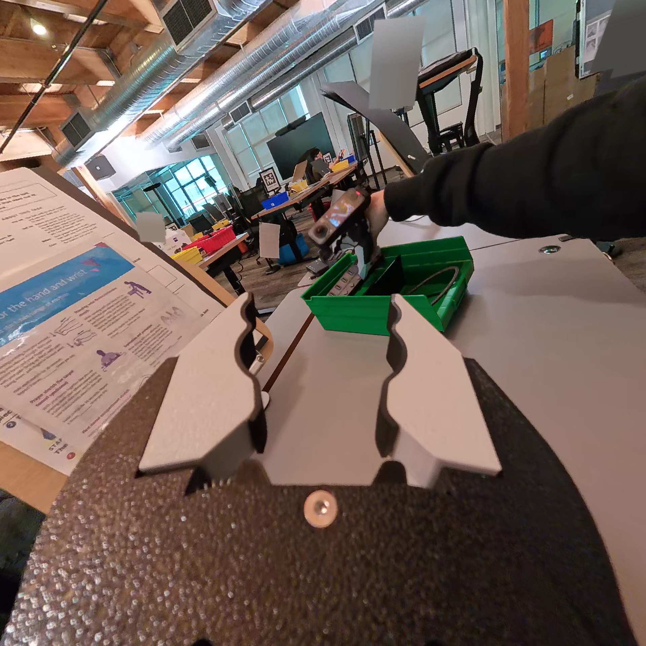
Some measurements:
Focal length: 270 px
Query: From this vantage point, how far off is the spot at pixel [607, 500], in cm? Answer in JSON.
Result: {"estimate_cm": 23.4}
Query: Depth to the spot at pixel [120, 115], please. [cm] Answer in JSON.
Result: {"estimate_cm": 391.1}
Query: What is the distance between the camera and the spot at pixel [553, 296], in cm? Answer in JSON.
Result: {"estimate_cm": 44.8}
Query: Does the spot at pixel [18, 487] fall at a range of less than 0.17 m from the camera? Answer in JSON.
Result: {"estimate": false}
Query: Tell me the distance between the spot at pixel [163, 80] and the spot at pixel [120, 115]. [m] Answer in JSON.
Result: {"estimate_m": 0.952}
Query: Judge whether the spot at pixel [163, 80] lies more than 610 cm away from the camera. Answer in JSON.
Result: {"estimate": false}
